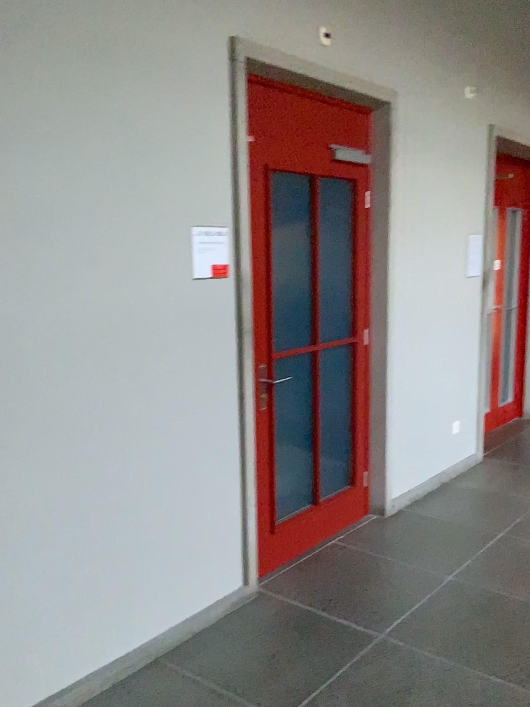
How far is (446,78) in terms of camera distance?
183 inches

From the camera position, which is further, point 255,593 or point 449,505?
point 449,505

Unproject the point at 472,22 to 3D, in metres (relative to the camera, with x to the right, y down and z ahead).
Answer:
(1.47, -2.35, 4.97)

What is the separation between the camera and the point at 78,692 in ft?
8.26

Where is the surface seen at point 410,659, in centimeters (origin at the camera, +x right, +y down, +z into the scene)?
(58, 122, 276)

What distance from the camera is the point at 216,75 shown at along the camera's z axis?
9.54ft

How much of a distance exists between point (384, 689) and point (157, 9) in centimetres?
266

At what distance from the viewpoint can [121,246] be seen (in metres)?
2.57

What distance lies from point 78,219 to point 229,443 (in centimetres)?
124

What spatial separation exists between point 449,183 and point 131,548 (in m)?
3.36

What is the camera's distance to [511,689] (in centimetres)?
256

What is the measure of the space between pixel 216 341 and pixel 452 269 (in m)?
2.52

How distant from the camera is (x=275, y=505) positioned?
4290mm

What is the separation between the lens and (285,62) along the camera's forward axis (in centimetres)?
325

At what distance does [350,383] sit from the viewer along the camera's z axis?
166 inches

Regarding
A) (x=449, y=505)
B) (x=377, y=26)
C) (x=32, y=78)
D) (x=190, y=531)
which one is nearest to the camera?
(x=32, y=78)

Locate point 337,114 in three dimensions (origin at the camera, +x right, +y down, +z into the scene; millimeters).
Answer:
(389, -1273, 3738)

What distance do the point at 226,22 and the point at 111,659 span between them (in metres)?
2.59

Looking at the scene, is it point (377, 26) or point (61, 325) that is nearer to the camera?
point (61, 325)

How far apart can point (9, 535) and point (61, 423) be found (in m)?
0.40

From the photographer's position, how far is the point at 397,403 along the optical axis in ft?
14.5

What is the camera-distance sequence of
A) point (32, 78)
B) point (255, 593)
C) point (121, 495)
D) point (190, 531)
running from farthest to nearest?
point (255, 593) > point (190, 531) > point (121, 495) > point (32, 78)

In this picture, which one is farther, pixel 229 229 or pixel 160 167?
pixel 229 229
